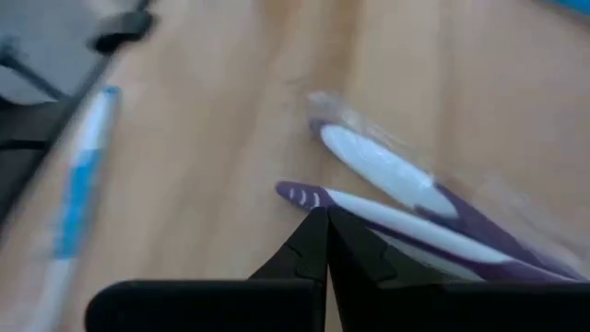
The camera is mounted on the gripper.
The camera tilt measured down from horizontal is 56°.
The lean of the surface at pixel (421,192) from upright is 83°.
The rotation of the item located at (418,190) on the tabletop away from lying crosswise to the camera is 46°.
